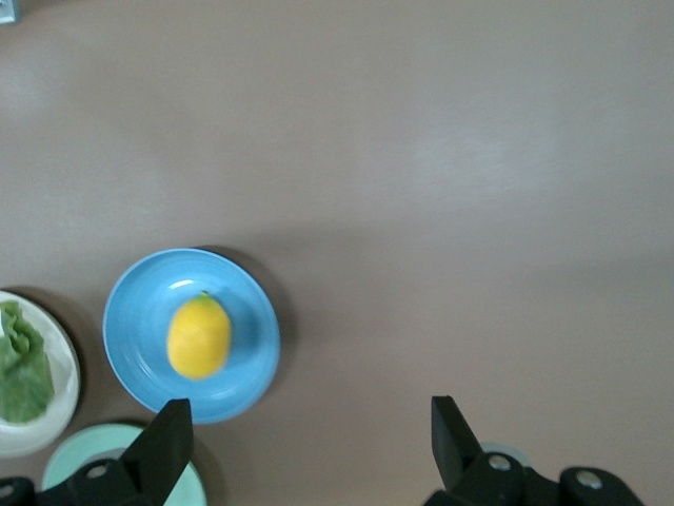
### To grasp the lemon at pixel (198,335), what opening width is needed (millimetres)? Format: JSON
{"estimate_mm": 62}

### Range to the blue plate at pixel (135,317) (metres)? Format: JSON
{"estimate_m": 0.459}

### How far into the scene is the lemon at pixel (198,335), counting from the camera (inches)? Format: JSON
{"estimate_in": 16.0}

